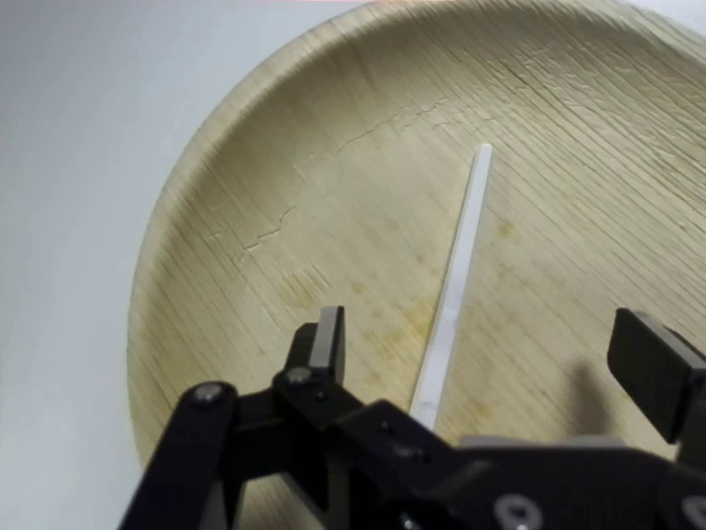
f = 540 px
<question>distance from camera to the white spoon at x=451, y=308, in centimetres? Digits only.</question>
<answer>19.0</answer>
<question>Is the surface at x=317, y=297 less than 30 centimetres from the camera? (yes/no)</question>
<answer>Yes.</answer>
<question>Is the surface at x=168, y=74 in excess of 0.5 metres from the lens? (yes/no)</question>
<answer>No.</answer>
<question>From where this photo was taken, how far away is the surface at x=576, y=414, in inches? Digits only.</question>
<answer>7.1</answer>
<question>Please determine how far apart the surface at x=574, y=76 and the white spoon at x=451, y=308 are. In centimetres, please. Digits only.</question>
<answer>9.2</answer>
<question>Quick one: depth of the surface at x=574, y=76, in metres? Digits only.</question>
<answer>0.184</answer>
